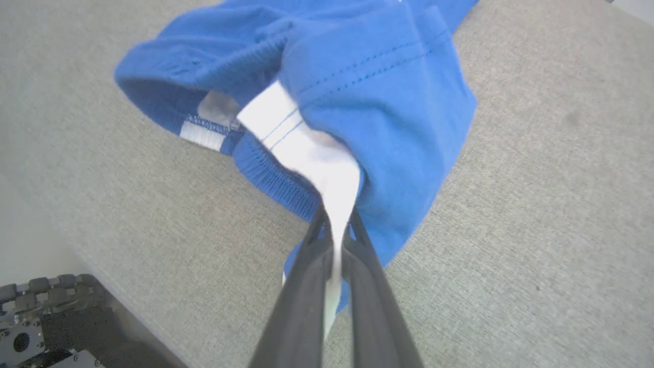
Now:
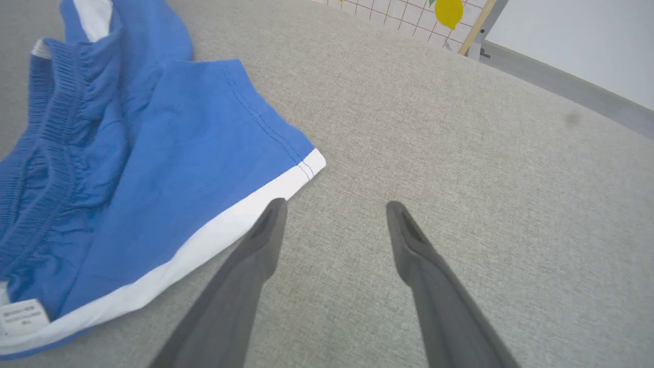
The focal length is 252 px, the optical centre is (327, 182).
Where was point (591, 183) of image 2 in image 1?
out of view
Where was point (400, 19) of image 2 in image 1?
out of view
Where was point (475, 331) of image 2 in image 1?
on the gripper
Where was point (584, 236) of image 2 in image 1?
out of view
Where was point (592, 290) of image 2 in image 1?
out of view
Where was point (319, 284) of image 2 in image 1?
[478, 250]
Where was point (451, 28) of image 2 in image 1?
out of view
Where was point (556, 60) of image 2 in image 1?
out of view
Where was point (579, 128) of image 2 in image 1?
out of view
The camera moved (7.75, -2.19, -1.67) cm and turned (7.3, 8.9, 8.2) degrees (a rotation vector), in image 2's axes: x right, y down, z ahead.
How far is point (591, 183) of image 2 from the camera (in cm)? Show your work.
Match in image 1: out of view, so can't triangulate
Depth ≈ 23.8 cm
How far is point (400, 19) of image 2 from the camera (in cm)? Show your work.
Match in image 1: out of view, so can't triangulate
Depth ≈ 74.3 cm
